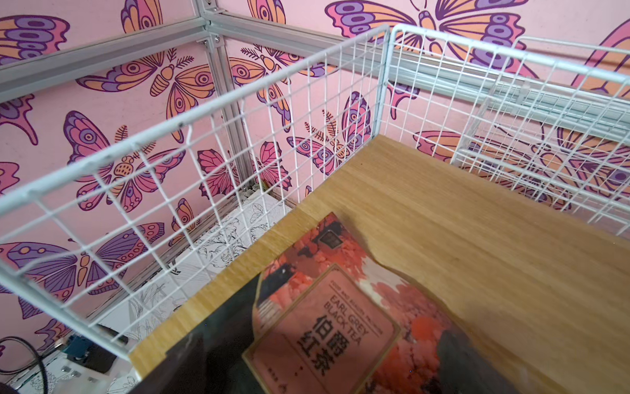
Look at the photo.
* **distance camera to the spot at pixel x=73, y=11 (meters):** 0.39
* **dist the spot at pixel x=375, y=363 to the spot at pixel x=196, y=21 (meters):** 0.61
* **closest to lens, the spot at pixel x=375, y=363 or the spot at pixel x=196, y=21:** spot at pixel x=375, y=363
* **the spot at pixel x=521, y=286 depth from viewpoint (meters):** 0.12
